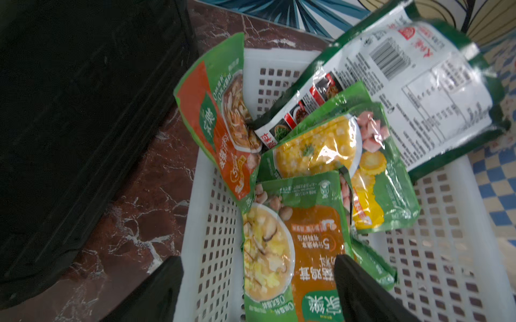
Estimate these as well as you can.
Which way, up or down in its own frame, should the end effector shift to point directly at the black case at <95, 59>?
up

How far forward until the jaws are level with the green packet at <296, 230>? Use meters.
about 0.076 m

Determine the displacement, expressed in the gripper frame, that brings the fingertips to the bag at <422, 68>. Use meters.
right 0.145 m / up 0.084 m / forward 0.113 m

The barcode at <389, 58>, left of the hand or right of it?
right

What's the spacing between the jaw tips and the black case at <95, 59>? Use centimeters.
about 20.7 cm

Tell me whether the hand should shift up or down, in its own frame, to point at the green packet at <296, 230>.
down

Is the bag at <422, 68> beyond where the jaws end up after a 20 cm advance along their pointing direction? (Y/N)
N

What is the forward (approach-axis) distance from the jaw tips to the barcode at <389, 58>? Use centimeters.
about 13.4 cm

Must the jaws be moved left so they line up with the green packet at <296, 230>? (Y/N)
N

